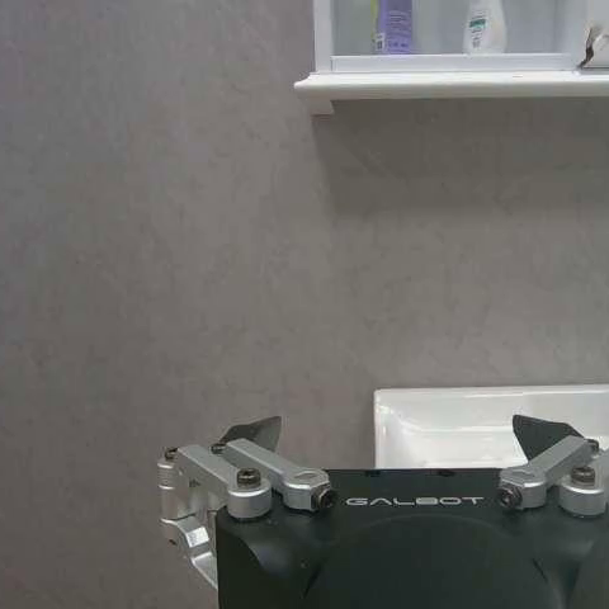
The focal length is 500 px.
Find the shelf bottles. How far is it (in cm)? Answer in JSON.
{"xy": [395, 23], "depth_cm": 53.0}
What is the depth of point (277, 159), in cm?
63.9
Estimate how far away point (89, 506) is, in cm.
74.8
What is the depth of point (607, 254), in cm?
66.3
